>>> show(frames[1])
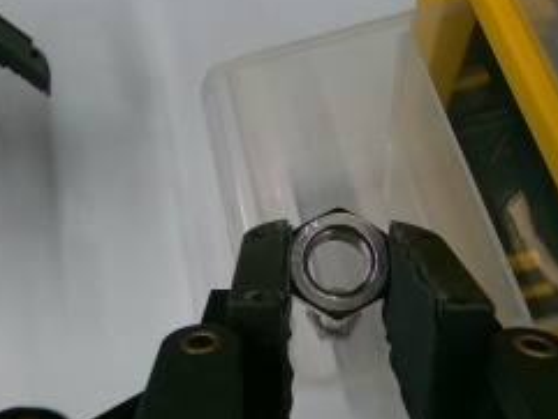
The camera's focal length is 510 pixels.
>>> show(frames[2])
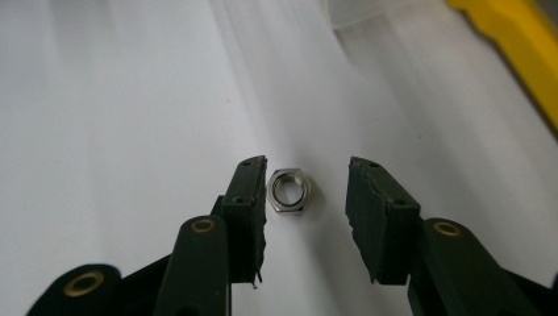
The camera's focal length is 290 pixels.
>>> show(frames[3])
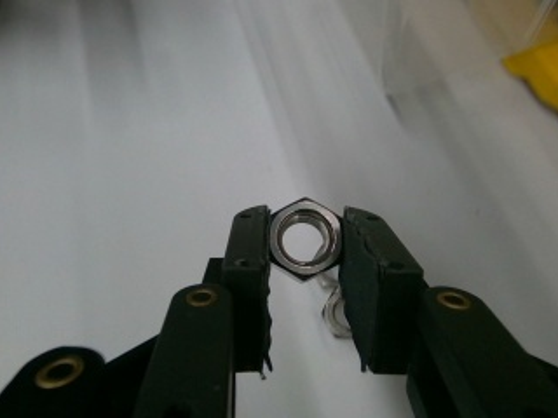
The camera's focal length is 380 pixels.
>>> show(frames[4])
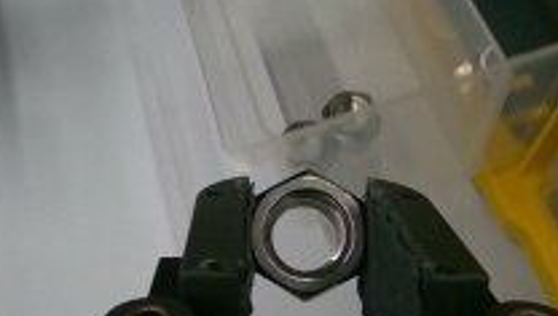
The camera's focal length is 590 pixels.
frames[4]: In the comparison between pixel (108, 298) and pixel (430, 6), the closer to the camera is pixel (430, 6).
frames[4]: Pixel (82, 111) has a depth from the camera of 0.294 meters.
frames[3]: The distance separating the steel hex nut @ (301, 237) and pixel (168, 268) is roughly 0.070 meters.
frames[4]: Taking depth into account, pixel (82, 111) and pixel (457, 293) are 0.256 meters apart.
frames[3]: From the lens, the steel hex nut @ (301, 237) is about 0.189 meters away.
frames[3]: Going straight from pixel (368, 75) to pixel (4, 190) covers 0.233 meters.
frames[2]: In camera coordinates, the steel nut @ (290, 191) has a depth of 0.144 meters.
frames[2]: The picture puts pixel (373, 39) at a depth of 0.166 meters.
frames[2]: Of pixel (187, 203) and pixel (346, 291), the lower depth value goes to pixel (346, 291).
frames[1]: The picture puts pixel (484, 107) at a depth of 0.258 meters.
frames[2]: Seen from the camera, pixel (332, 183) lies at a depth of 0.144 meters.
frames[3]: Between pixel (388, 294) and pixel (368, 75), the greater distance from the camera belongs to pixel (368, 75).
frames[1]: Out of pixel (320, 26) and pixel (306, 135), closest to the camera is pixel (306, 135).
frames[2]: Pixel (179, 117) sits 0.164 meters from the camera.
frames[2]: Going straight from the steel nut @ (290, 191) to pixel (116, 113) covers 0.114 meters.
